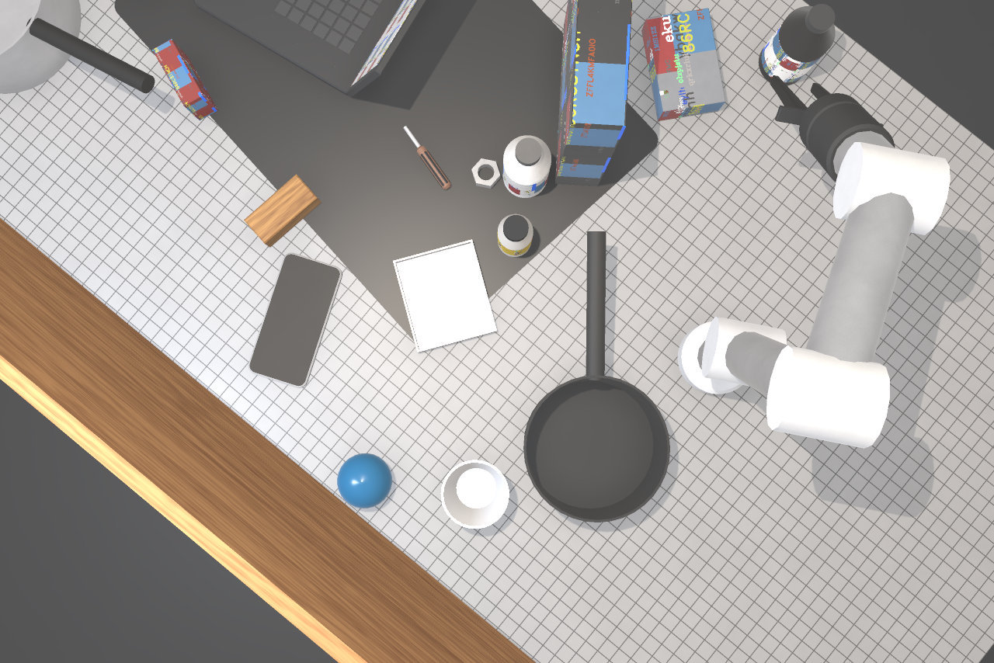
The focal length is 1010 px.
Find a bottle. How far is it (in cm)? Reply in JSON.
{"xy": [526, 166], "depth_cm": 116.5}
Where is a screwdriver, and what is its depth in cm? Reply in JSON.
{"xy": [430, 162], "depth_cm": 127.1}
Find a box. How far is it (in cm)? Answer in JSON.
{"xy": [592, 88], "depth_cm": 99.7}
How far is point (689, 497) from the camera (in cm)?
125.7
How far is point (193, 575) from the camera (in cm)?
193.8
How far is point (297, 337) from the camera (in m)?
1.26
